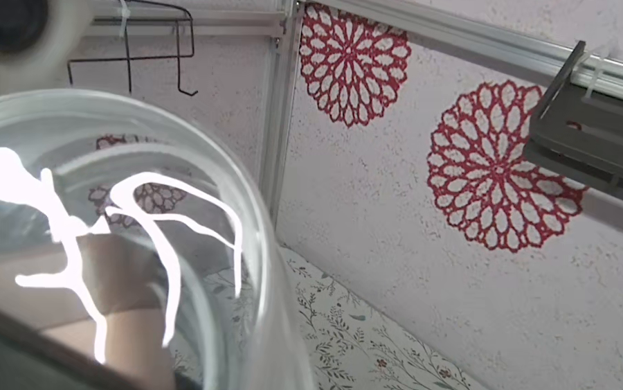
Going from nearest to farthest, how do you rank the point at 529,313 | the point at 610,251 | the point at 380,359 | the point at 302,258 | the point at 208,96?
the point at 610,251 → the point at 529,313 → the point at 380,359 → the point at 208,96 → the point at 302,258

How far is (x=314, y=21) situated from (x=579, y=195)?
1.482 ft

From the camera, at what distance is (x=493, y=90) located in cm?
59.0

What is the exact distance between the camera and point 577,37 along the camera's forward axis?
0.514 meters

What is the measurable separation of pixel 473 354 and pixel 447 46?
0.420 metres

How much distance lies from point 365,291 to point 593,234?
0.373 metres

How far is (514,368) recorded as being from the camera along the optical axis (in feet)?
2.142

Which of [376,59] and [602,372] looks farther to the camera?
[376,59]

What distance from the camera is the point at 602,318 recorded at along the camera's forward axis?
563mm

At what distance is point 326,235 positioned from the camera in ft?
2.754

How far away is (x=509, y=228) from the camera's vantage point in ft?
2.021

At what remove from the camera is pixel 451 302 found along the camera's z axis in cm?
69.9

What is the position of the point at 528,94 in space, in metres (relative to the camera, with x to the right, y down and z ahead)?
(0.263, -0.112, 0.564)

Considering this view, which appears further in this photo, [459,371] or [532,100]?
[459,371]

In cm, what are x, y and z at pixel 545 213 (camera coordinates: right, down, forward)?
(29.9, 2.3, 58.2)

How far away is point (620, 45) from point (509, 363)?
16.26 inches

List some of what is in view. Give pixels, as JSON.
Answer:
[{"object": "pale pink adapter", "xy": [114, 318]}]

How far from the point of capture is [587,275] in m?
0.565
